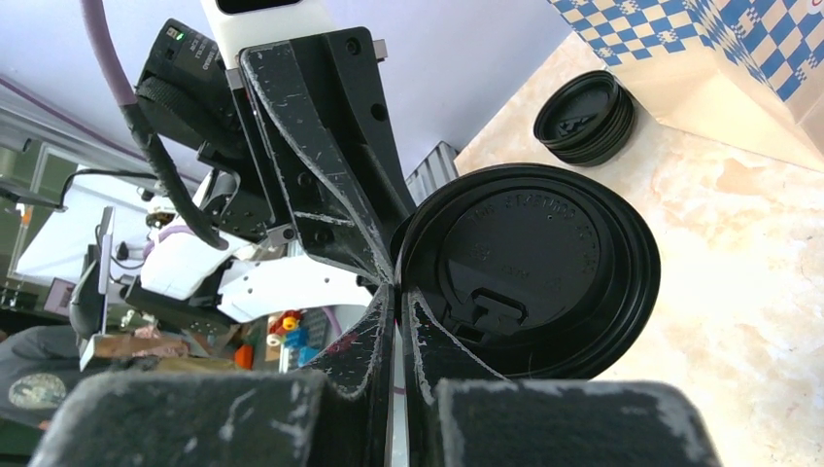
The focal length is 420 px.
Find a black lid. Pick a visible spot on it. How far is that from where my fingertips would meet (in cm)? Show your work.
Where the fingertips would meet: pixel (400, 294), depth ≈ 14.9 cm
Black lid: pixel (531, 262), depth ≈ 16.4 cm
Ahead = object depth - fingertip depth = 16.4 - 14.9 = 1.5 cm
Right of the fingertips ≈ 5.0 cm
Down from the fingertips ≈ -1.0 cm
Straight-line distance = √(ahead² + right² + down²) = √(1.5² + 5.0² + (-1.0)²) = 5.3 cm
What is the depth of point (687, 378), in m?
0.312
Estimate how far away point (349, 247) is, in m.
0.191
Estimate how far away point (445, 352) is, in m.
0.087
